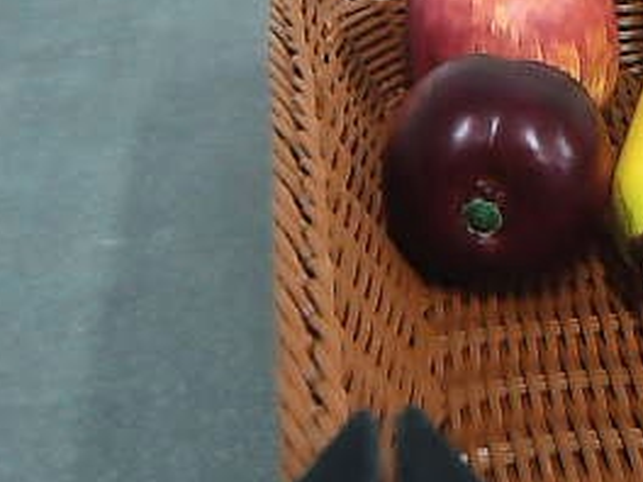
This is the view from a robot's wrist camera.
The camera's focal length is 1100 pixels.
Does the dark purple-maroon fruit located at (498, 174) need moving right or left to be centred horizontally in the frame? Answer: left
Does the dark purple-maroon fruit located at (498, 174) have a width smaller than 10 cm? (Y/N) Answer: Y
